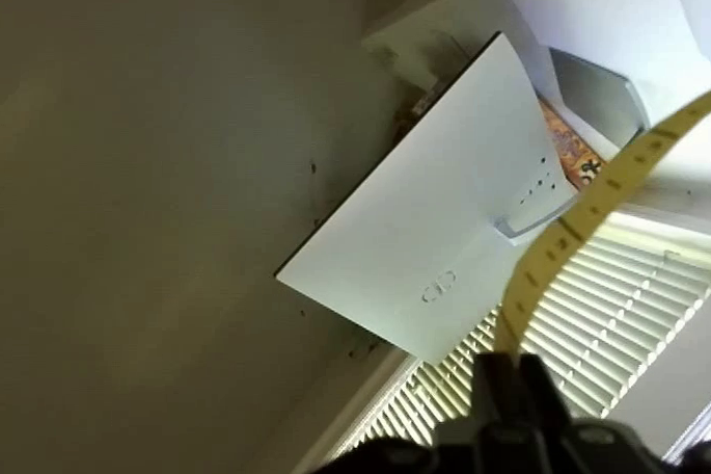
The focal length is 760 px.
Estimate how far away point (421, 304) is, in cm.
108.4
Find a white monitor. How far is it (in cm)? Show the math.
Location: (405, 260)
Opposite edges: (355, 321), (543, 117)
Size in pixels = √((543 − 355)² + (321 − 117)²) = 277 px
True size ≈ 34.4 cm
Distance = focal length × true size / size in pixels = 760 × 34.4 / 277 = 94.4 cm
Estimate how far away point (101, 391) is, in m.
1.803
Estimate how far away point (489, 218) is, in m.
1.030
